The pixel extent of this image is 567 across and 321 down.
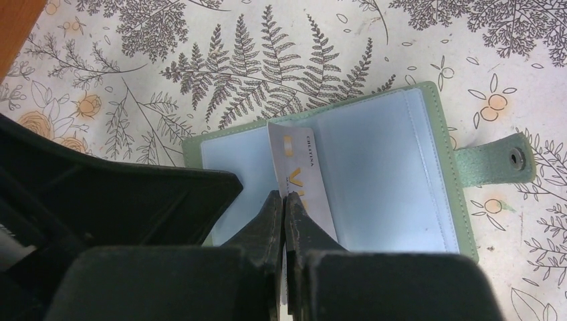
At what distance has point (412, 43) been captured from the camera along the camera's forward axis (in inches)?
6.82

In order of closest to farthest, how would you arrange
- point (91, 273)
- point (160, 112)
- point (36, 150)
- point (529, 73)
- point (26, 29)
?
point (91, 273) < point (36, 150) < point (529, 73) < point (160, 112) < point (26, 29)

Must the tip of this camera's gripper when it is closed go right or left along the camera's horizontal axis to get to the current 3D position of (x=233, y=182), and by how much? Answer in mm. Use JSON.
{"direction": "left", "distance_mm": 29}

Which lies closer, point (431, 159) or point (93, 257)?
point (93, 257)

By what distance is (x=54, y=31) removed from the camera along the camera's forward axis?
0.749 ft

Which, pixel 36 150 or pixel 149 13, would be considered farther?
pixel 149 13

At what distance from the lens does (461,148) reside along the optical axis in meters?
0.16

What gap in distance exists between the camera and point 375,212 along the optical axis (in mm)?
164

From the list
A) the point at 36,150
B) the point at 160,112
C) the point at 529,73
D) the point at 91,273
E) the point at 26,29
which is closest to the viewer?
the point at 91,273

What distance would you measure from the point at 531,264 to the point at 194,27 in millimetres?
251

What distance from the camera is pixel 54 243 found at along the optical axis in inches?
3.50

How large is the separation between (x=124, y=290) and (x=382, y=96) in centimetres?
16.8

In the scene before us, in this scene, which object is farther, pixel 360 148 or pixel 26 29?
pixel 26 29

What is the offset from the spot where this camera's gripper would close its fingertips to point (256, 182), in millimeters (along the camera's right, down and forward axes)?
(-18, -7, 31)

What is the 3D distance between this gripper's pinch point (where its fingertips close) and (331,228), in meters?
0.04

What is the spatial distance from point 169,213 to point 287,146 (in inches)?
2.51

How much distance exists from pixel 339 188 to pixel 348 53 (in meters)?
0.09

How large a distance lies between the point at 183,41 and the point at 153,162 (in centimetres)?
8.8

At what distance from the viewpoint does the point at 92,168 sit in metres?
0.10

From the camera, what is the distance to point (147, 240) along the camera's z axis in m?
0.12

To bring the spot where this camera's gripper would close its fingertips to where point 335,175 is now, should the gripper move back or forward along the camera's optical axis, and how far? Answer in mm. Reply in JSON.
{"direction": "forward", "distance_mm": 19}

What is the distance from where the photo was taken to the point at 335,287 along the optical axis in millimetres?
31

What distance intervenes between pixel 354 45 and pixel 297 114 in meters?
0.06

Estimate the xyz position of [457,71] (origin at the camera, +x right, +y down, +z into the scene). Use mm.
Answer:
(100, -54, 167)

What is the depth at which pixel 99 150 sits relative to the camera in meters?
0.21

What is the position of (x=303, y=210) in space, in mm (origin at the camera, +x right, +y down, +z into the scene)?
(7, 19, 117)

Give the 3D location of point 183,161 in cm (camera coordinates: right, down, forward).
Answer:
(-7.0, -0.2, 19.6)
